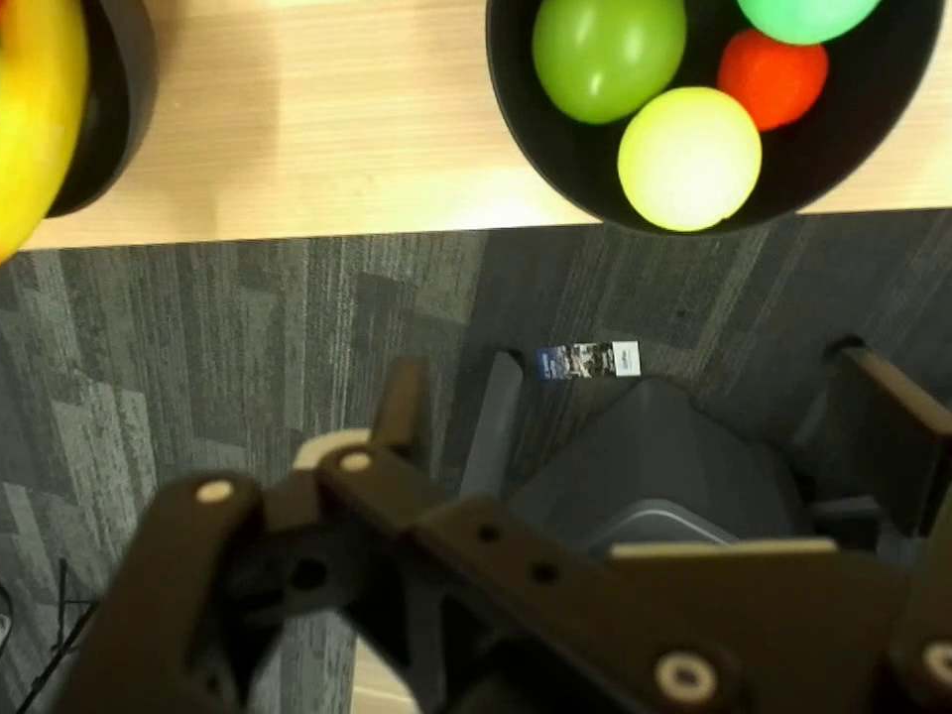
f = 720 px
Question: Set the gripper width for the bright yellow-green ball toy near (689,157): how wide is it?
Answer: 59 millimetres.

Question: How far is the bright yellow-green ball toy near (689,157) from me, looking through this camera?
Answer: 295 millimetres.

